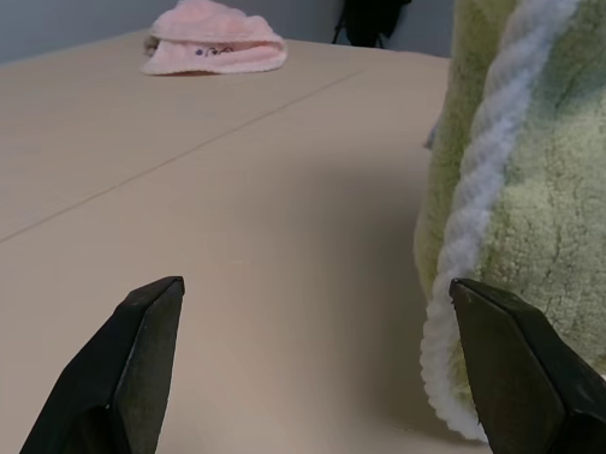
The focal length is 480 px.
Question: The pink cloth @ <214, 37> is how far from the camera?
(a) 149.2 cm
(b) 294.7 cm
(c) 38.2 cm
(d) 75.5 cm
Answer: (d)

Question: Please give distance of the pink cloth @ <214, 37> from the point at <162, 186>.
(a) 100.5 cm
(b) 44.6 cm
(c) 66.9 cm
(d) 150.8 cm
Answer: (b)

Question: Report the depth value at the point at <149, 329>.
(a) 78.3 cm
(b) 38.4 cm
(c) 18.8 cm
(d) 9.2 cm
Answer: (d)

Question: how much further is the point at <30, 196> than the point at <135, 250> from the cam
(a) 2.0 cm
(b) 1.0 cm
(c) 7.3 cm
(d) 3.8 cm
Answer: (c)

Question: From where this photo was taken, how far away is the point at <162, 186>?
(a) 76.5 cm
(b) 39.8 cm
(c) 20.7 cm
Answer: (b)

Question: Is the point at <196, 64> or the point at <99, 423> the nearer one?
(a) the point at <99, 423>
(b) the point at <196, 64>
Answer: (a)

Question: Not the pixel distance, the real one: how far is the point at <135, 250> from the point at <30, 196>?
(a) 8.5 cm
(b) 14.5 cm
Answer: (b)

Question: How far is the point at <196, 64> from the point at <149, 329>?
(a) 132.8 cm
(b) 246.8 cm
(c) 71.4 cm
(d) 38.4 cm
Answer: (c)

